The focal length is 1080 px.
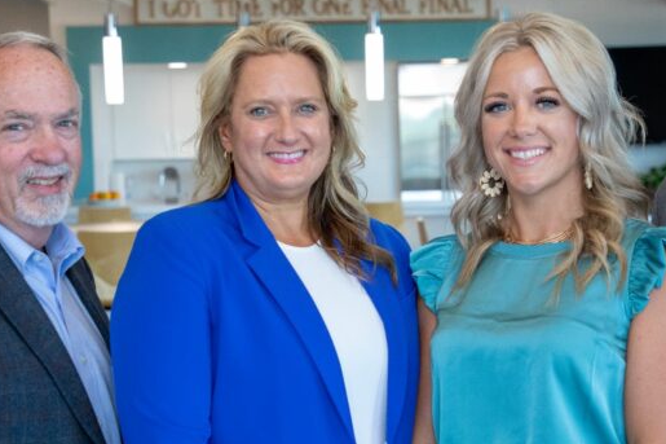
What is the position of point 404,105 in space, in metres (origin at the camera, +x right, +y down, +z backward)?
(0.92, -1.49, -13.83)

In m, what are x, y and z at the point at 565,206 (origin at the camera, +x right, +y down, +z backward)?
(0.44, -0.03, -2.01)

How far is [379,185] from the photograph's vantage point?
45.4ft

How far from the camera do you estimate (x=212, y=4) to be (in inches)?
557

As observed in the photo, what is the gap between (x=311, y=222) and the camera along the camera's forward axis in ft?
6.93

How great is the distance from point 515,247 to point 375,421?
0.42 metres

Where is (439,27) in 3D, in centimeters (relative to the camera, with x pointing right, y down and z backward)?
(136, -248, -1373)

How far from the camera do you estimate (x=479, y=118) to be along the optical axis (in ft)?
6.67

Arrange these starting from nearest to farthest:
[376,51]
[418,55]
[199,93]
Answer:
[199,93], [376,51], [418,55]

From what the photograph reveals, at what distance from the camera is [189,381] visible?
5.87 feet

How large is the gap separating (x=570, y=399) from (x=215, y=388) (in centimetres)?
61

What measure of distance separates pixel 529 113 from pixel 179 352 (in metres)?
0.74

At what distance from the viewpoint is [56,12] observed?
45.9 feet

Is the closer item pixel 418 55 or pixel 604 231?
pixel 604 231

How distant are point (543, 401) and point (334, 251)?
51 centimetres

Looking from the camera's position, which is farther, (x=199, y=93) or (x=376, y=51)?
(x=376, y=51)

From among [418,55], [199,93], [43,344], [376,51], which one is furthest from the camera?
[418,55]

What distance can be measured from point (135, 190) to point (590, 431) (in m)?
12.8

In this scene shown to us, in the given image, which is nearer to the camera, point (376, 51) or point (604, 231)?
point (604, 231)

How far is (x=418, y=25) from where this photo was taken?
13.8m

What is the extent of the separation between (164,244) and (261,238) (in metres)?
0.18

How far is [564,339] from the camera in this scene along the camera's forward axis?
5.91ft

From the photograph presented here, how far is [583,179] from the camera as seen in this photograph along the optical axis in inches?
79.4
